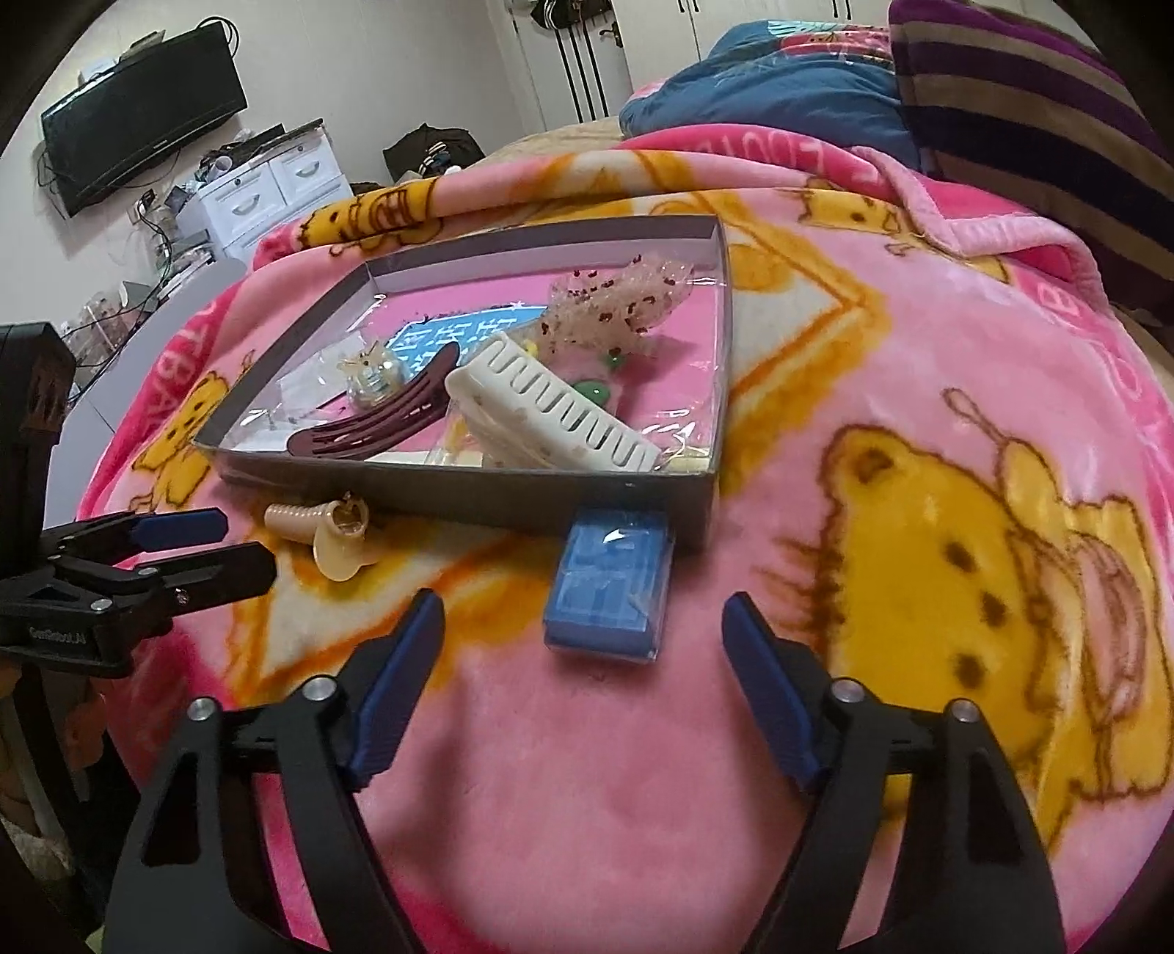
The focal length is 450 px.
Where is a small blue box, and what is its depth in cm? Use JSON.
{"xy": [609, 594], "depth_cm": 11.9}
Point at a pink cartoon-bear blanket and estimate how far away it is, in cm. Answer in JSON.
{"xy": [947, 465], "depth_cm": 14.1}
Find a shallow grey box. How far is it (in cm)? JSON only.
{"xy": [536, 501], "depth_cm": 14.4}
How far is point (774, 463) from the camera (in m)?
0.166
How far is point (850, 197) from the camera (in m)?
0.295
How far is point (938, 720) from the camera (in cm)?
6.0
